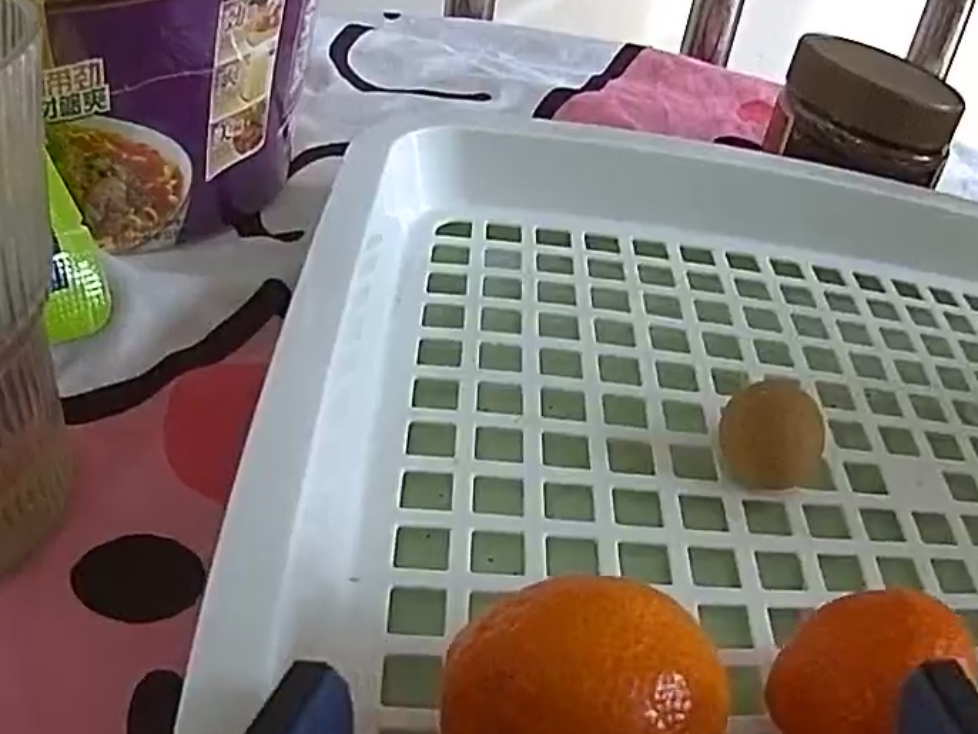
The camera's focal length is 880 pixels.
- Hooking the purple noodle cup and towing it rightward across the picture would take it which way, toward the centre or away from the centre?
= toward the centre
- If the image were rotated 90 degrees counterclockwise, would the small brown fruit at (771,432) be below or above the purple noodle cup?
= above
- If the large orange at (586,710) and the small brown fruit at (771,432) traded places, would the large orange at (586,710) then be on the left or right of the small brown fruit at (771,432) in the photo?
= right
